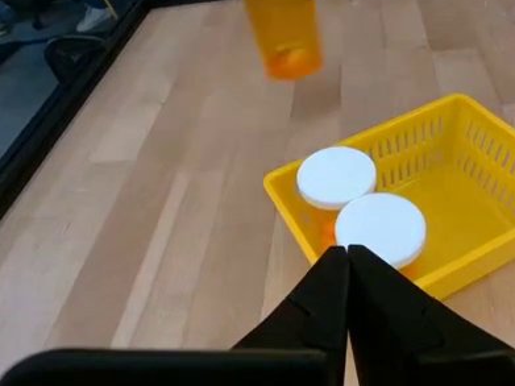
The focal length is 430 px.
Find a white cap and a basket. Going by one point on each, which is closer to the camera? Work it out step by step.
White cap: pixel (379, 223), depth ~ 20.7 cm
Basket: pixel (491, 187), depth ~ 28.7 cm
Comparison: 20.7 < 28.7
Closer: white cap
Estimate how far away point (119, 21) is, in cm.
57.0
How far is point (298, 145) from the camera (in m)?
0.366
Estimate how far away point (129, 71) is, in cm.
50.5
